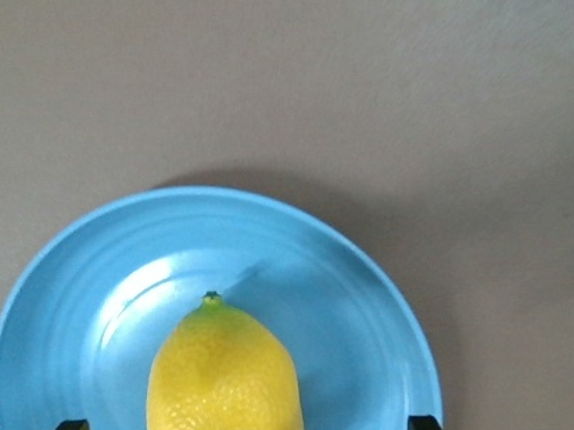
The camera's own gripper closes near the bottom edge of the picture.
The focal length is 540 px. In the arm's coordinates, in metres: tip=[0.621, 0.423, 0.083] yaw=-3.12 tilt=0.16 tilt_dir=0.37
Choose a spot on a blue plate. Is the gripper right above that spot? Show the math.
Blue plate: at (93, 307)
Where the gripper would land: (270, 375)
Gap right in the picture ≈ -0.084 m
Gap up in the picture ≈ 0.014 m
Picture right, in the arm's axes = (cos(yaw), sin(yaw)) = (cos(-3.12), sin(-3.12)) = (-1.000, -0.022)
Picture up, in the arm's axes = (-sin(yaw), cos(yaw)) = (0.022, -1.000)
Move = gap right · picture right + gap up · picture up = -0.084 · (-1.000, -0.022) + 0.014 · (0.022, -1.000) = (0.084, -0.012) m
Target = tip + move = (0.621, 0.423) + (0.084, -0.012) = (0.705, 0.411) m
Distance to move = √(0.084² + (-0.012)²) = 0.085 m
Lined up (within 0.02 m)? 0.085 ≥ 0.02, so no
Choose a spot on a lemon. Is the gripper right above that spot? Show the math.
Lemon: at (225, 427)
Where the gripper would land: (270, 375)
Gap right in the picture ≈ -0.013 m
Gap up in the picture ≈ -0.012 m
Picture right, in the arm's axes = (cos(yaw), sin(yaw)) = (cos(-3.12), sin(-3.12)) = (-1.000, -0.022)
Picture up, in the arm's axes = (-sin(yaw), cos(yaw)) = (0.022, -1.000)
Move = gap right · picture right + gap up · picture up = -0.013 · (-1.000, -0.022) + (-0.012) · (0.022, -1.000) = (0.013, 0.012) m
Target = tip + move = (0.621, 0.423) + (0.013, 0.012) = (0.634, 0.435) m
Distance to move = √(0.013² + 0.012²) = 0.018 m
Lined up (within 0.02 m)? 0.018 < 0.02, so yes
